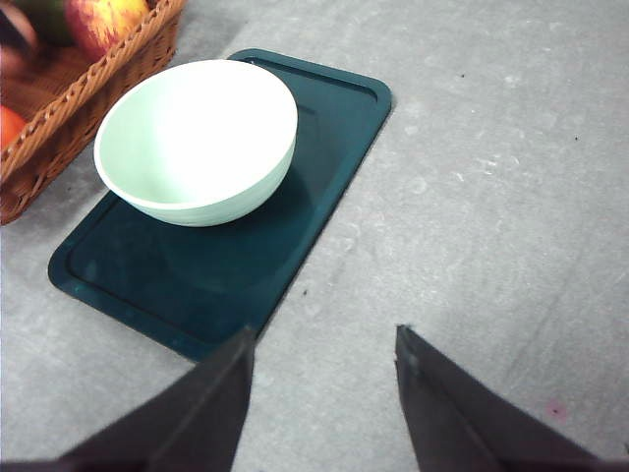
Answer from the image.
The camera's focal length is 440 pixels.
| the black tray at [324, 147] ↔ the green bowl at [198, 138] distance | 9.9 centimetres |
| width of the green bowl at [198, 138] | 13.2 centimetres |
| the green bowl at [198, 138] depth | 34.5 centimetres |
